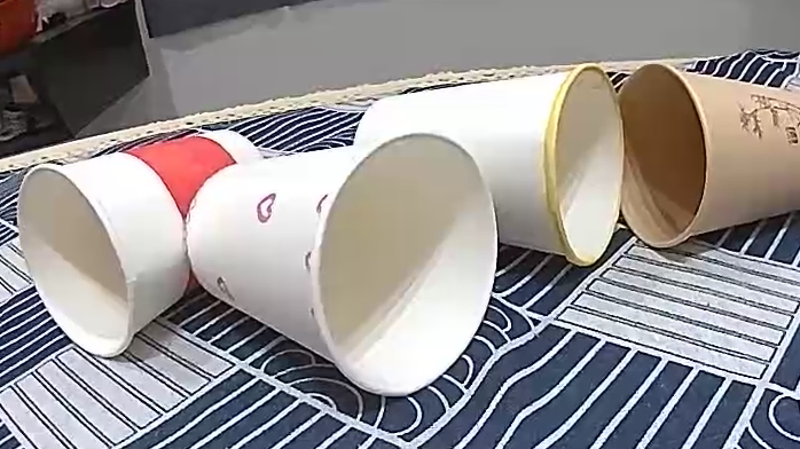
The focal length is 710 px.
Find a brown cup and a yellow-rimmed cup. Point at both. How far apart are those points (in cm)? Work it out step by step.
Brown cup: pixel (718, 154), depth ≈ 23.1 cm
Yellow-rimmed cup: pixel (546, 139), depth ≈ 21.8 cm
Gap in the image plane ≈ 6.2 cm
Depth gap = 23.1 − 21.8 = 1.3 cm
Total distance = √(gap in the image plane² + depth gap²) = √(6.2² + 1.3²) = 6.3 cm
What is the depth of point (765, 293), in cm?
23.8
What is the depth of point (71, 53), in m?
0.798
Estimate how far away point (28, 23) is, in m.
0.721
